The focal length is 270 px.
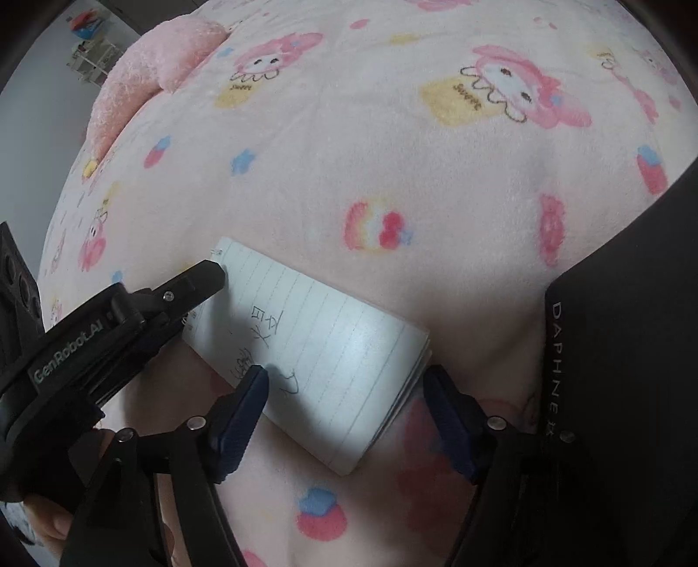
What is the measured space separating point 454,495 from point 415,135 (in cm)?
15.3

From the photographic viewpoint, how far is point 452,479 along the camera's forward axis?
84 millimetres

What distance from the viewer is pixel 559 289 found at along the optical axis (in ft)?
0.25

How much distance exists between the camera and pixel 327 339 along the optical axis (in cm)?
10.0

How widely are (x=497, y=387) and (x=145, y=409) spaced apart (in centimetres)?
20.1

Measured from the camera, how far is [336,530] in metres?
0.09

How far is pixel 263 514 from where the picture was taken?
0.333ft

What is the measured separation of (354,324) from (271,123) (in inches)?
5.00

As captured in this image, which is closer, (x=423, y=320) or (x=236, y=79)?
(x=423, y=320)

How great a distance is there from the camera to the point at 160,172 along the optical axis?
6.20 inches

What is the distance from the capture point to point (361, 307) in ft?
0.32

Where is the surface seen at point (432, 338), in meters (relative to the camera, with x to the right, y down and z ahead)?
(0.031, 0.014, 0.093)

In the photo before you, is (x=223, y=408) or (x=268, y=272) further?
(x=268, y=272)

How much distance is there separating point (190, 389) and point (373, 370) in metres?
0.10

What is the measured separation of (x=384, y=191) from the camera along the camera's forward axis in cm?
10.1

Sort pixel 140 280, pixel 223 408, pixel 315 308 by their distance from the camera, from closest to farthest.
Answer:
1. pixel 223 408
2. pixel 315 308
3. pixel 140 280

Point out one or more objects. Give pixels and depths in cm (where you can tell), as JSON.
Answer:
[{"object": "pink cartoon-print bed blanket", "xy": [393, 152], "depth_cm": 10.1}, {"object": "black box", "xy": [633, 349]}, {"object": "white spiral-bound lined notepad", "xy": [314, 344], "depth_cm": 10.1}]

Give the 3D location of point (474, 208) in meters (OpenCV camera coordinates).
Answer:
(0.049, -0.035, 0.090)
